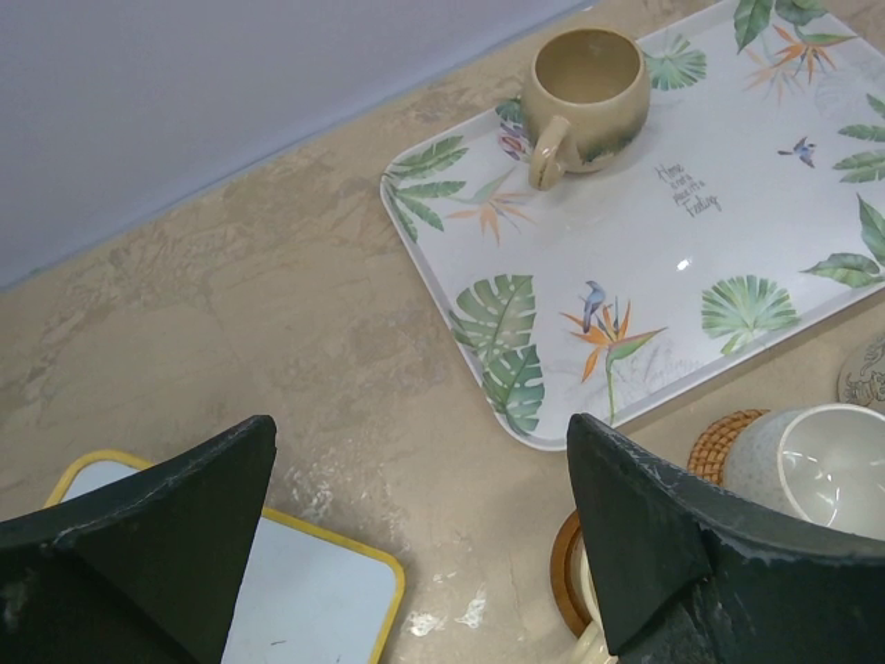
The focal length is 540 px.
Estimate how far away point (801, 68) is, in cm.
48.9
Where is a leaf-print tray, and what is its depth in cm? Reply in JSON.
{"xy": [600, 293], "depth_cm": 43.0}
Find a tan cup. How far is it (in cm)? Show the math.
Location: (588, 86)
Endpoints: (578, 29), (594, 171)
Span in the image = sqrt((594 - 578)^2 + (171 - 29)^2) = 143 px
True span ≈ 11.0 cm
Distance from the camera = focal length * true span / span in the image = 540 * 11.0 / 143 = 41.5 cm
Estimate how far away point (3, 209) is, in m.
0.487
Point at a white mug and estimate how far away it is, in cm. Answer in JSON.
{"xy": [809, 464], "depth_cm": 35.4}
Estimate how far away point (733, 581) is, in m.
0.064
